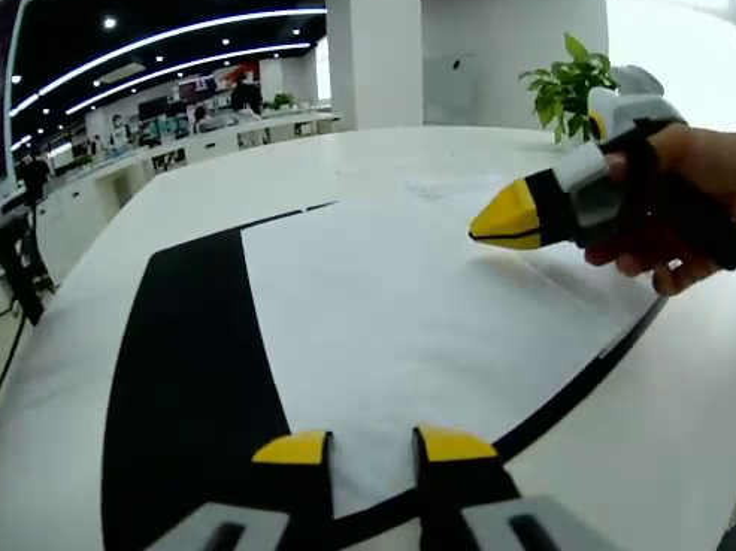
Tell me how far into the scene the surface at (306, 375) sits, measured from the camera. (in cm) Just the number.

15.0

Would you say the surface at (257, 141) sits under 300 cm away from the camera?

No

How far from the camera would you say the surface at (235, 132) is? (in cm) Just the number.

197.3

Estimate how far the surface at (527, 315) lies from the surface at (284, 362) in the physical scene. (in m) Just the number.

0.142

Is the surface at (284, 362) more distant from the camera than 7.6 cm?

Yes

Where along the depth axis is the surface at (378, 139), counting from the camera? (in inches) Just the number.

32.1

